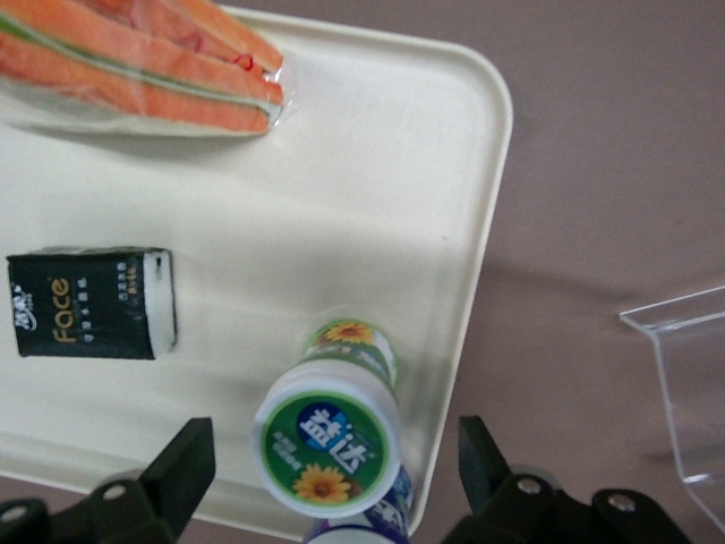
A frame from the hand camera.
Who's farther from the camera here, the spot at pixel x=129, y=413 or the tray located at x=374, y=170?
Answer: The spot at pixel x=129, y=413.
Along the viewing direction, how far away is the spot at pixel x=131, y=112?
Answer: About 14.6 cm.
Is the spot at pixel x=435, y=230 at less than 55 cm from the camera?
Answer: Yes.
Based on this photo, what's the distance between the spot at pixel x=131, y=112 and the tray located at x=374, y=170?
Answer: About 11.0 cm.
